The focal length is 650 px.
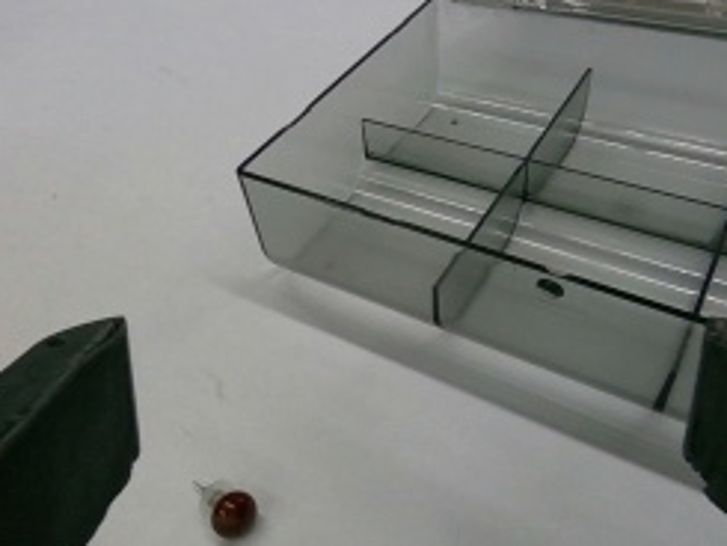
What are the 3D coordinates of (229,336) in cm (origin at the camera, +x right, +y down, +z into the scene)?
(-4.1, 2.0, 19.6)

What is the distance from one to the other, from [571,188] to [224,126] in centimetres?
15.1

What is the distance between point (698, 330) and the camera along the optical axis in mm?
129

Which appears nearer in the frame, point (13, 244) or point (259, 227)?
point (259, 227)

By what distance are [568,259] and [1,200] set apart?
22.2 centimetres

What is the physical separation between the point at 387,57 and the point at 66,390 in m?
0.183

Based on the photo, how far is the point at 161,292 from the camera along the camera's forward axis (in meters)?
0.214

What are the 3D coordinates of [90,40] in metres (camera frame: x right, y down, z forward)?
(-0.154, -0.131, 0.365)

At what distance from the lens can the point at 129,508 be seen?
15.9 centimetres

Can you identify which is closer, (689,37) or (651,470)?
(651,470)

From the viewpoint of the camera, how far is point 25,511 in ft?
0.204

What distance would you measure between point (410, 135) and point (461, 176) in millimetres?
22

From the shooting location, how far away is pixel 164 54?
1.116 ft

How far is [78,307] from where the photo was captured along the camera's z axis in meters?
0.213

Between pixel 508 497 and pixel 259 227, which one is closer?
pixel 508 497

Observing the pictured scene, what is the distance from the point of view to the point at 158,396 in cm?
18.3

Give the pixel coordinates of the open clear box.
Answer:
[612,229]

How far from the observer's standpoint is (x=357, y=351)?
0.616 feet
